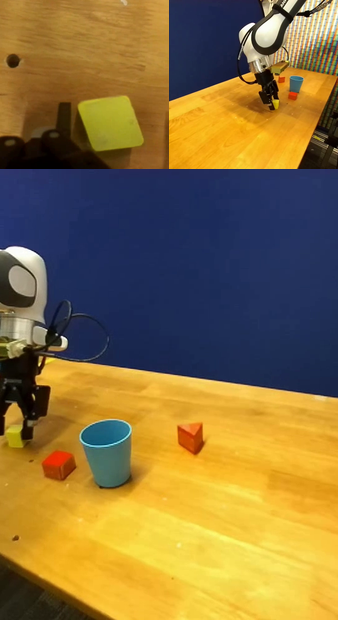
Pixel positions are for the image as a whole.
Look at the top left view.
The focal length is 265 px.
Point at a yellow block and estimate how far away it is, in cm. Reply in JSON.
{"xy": [111, 123], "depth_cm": 18.3}
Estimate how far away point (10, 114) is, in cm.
20.3
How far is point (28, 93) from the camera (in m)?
0.205
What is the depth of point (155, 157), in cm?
19.9
